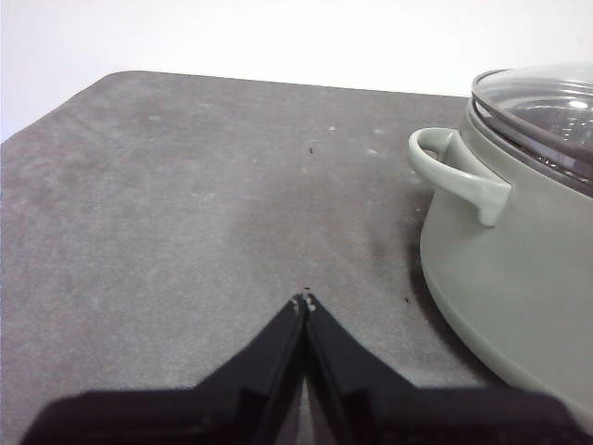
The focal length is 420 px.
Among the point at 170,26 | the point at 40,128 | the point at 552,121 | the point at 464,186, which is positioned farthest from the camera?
the point at 170,26

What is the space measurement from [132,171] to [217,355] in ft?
0.84

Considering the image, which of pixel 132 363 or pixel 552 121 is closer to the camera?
pixel 132 363

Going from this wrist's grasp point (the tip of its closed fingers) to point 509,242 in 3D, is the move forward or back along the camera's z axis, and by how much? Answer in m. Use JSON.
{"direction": "forward", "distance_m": 0.076}

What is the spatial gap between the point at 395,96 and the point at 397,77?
1.55 inches

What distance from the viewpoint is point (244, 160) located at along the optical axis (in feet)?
1.56

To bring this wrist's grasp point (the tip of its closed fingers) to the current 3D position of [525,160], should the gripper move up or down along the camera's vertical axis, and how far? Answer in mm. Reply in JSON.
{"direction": "up", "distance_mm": 56}

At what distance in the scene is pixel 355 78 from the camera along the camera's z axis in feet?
2.39

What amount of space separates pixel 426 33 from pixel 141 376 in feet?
2.18

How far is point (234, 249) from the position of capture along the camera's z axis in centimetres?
34.2

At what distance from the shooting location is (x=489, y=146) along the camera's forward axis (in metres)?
0.22

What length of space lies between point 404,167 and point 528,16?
395mm

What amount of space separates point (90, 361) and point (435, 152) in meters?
0.24

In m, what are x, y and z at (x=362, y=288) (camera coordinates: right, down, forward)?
(0.044, 0.049, 0.314)

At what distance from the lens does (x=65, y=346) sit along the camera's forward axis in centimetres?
25.3

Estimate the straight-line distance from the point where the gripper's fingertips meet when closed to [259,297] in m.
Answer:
0.17

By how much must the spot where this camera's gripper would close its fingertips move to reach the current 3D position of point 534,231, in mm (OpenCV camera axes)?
(107, -23, 64)

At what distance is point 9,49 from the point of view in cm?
71.4

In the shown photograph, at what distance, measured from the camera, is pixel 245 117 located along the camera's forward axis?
1.935ft

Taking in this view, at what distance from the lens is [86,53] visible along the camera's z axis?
0.72 meters

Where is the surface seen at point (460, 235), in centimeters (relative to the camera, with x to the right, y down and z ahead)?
(9.0, 0.7, 24.4)

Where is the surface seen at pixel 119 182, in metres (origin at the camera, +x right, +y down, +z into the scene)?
(-0.181, -0.040, 0.415)

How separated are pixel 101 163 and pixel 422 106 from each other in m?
0.49

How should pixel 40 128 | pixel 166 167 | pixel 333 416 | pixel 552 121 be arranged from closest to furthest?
pixel 333 416, pixel 552 121, pixel 166 167, pixel 40 128

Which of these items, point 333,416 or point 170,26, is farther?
point 170,26

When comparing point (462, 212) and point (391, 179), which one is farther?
point (391, 179)

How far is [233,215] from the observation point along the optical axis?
1.258ft
